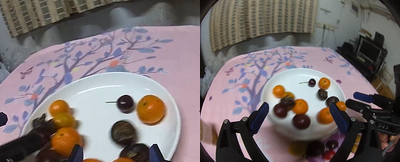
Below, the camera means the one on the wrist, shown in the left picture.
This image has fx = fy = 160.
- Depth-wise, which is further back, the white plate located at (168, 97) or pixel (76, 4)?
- Pixel (76, 4) is the more distant one.
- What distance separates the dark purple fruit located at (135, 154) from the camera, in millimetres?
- I'd say 168 millimetres.
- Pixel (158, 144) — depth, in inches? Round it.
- Estimated at 8 inches.
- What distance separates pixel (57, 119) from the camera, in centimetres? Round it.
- Approximately 25 centimetres.
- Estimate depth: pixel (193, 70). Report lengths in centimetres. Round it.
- It's about 31 centimetres away.
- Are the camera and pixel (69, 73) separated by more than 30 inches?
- no
